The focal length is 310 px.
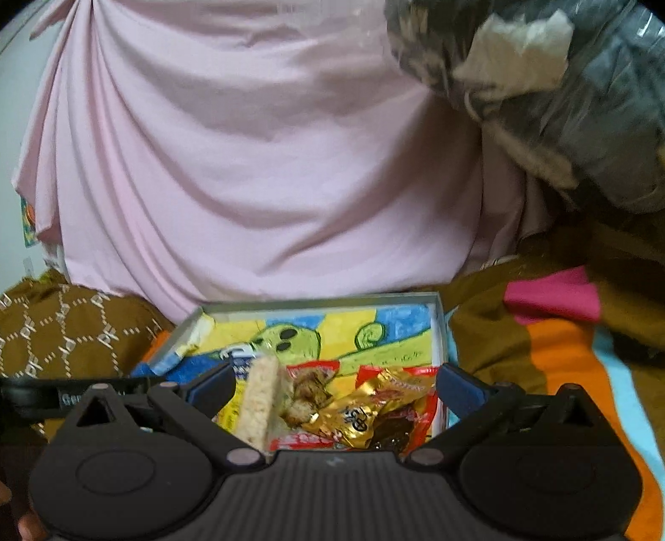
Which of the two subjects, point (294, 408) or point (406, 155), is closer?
point (294, 408)

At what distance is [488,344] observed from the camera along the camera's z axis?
0.237 meters

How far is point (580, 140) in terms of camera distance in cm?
17.6

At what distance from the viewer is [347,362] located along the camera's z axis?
1.084 feet

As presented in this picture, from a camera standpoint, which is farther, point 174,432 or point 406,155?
point 406,155

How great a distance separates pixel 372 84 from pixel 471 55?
0.241 m

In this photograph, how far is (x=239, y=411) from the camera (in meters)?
0.250

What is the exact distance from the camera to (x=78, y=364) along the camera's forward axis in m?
0.299

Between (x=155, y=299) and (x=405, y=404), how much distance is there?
0.412 metres

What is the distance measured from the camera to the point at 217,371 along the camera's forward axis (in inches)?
4.21

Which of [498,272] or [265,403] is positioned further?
[498,272]

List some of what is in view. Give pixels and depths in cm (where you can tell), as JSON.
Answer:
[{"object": "box", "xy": [440, 329]}, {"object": "gold packet", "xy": [362, 413], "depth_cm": 21.9}, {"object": "striped blanket", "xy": [567, 355], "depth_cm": 20.1}, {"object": "dark plastic bag", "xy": [567, 88], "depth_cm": 15.5}, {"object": "rice bar", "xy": [261, 398], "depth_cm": 25.8}]

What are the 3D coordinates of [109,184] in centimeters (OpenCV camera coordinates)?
(-39.0, -15.7, 43.3)

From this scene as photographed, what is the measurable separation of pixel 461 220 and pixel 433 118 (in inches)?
6.04

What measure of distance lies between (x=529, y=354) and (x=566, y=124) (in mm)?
194

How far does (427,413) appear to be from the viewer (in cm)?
22.7

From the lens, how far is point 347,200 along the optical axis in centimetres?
41.5

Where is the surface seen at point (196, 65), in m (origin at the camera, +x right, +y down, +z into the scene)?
(-0.230, -0.351, 0.410)
